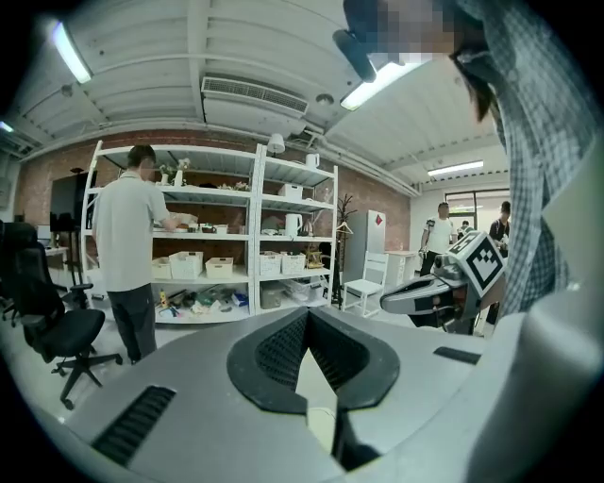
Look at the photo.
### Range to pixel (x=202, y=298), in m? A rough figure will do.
1.4 m

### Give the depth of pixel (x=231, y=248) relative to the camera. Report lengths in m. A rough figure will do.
1.8 m

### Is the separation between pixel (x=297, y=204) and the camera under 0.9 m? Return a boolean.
false

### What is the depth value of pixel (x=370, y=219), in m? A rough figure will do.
2.3 m

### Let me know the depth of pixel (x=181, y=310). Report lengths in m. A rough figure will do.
1.2 m

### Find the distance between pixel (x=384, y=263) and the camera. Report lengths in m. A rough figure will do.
1.8 m

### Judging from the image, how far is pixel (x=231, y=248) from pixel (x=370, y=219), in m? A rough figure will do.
2.2 m

